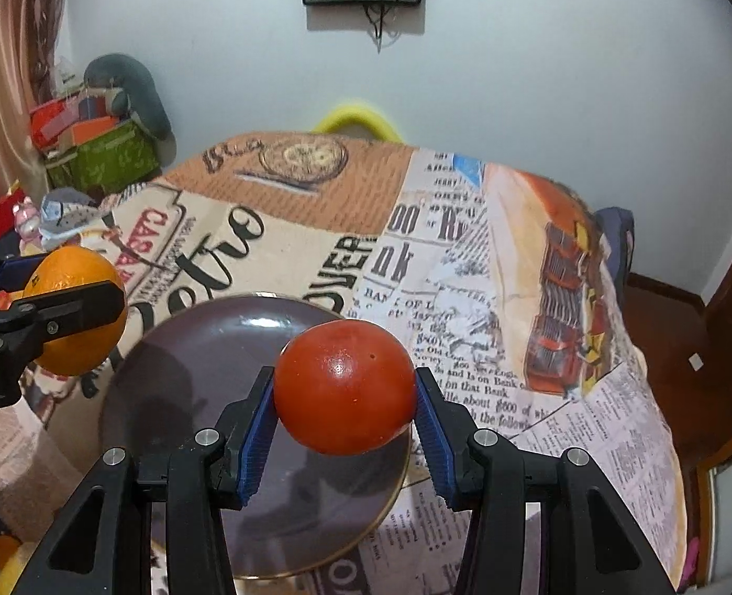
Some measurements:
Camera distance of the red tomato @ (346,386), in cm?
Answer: Approximately 9.3 cm.
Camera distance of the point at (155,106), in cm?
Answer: Approximately 100.0 cm.
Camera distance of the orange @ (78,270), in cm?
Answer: Approximately 9.9 cm.
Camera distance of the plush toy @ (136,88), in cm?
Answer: Approximately 90.0 cm.
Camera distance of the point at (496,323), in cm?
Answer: Approximately 24.9 cm.
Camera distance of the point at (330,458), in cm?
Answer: Approximately 17.0 cm.
